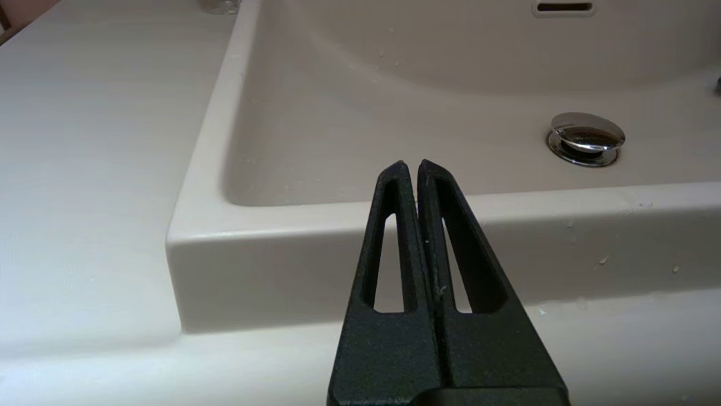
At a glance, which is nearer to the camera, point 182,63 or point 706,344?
point 706,344

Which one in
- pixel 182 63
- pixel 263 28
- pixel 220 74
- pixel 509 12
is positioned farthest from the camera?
pixel 509 12

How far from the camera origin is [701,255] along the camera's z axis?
7.62 inches

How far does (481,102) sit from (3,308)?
1.408 ft

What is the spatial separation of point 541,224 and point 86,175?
26.4cm

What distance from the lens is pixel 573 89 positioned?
0.48 m

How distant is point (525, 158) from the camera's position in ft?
1.37

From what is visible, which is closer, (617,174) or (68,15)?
(617,174)

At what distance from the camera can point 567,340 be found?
0.19 metres

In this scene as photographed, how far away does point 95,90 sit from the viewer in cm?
35.6

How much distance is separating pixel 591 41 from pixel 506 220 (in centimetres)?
39.9

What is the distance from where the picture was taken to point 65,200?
0.26 metres

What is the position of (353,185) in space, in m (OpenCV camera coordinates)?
(-0.005, -0.012, 0.310)

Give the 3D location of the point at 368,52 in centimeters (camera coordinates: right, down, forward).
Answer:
(0.9, -15.3, 45.5)

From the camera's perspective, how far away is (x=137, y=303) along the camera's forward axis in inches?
8.25

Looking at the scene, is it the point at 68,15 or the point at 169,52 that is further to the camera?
the point at 68,15

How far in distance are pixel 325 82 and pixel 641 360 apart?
323mm

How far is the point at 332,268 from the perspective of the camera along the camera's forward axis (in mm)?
177

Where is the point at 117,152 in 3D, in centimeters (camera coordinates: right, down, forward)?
(-16.0, -3.3, 29.7)

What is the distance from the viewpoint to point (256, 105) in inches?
9.89

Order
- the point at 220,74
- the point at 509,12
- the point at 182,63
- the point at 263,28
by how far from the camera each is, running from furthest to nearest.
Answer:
the point at 509,12, the point at 182,63, the point at 263,28, the point at 220,74

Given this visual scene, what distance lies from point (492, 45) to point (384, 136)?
0.572ft

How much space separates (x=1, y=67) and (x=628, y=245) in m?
0.48
